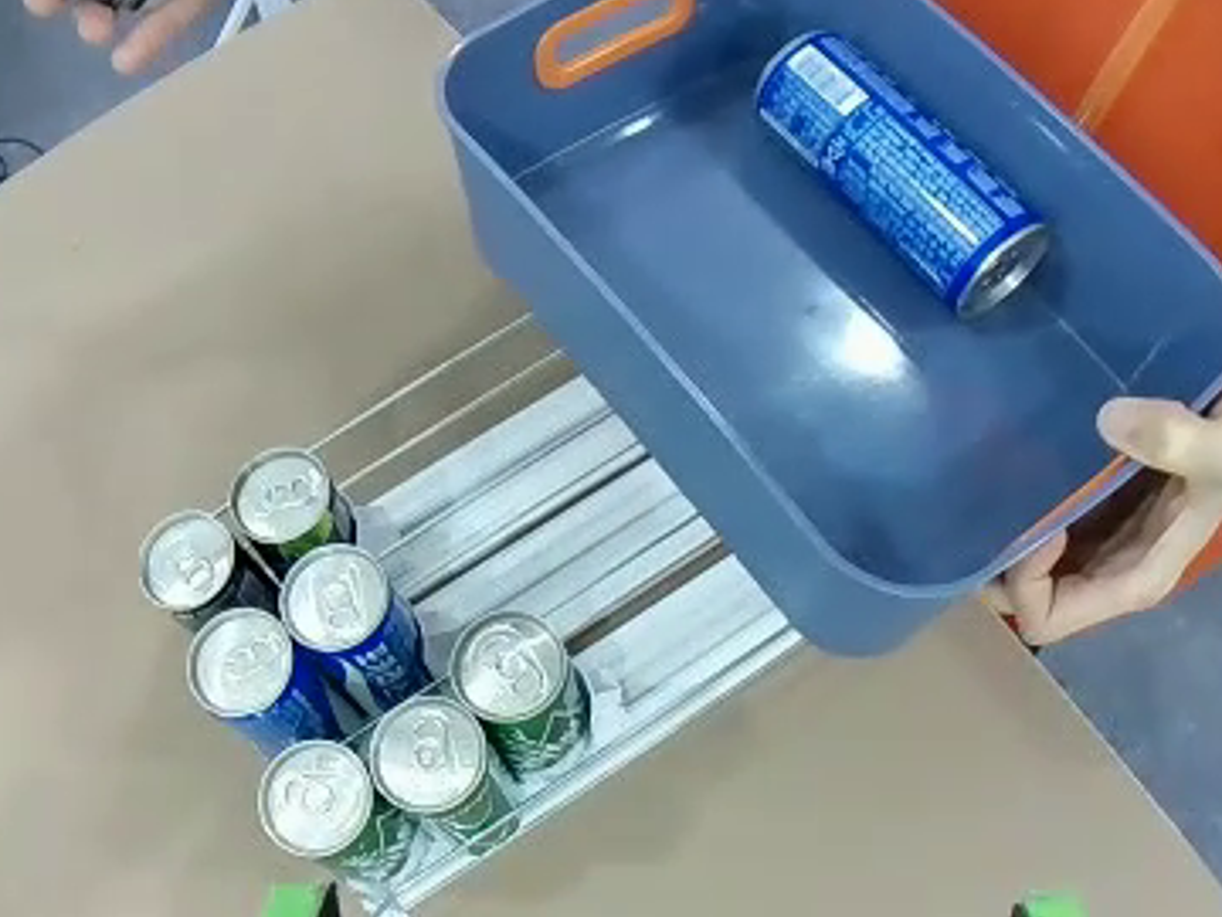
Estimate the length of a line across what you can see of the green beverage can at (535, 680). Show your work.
Actual span ≈ 4.8 cm
Edges: (478, 719), (569, 659)
Apparent span = √((569 - 478)² + (719 - 659)²) = 109 px
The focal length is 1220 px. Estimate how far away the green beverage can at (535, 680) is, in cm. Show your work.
Distance from the camera = focal length · actual span / apparent span = 1220 · 4.8 / 109 = 53.7 cm
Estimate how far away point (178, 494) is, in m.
0.723
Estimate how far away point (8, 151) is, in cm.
193.1
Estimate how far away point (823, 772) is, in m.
0.653
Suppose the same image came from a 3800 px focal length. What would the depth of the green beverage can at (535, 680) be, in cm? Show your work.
Distance from the camera = focal length · actual span / apparent span = 3800 · 4.8 / 109 = 167.3 cm
